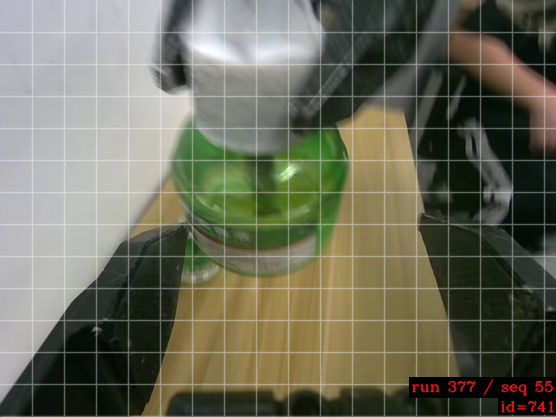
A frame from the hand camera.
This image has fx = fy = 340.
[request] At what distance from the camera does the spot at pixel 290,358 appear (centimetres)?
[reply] 27.3 cm
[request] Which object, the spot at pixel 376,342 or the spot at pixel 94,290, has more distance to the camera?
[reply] the spot at pixel 376,342
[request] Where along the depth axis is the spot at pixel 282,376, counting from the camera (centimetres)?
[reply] 26.3 cm
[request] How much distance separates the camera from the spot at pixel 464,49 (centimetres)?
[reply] 82.2 cm
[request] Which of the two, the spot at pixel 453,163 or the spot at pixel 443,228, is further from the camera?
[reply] the spot at pixel 453,163
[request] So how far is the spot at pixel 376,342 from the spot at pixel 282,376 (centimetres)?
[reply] 8.4 cm
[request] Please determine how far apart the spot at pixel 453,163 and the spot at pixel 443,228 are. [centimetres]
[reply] 88.9 cm
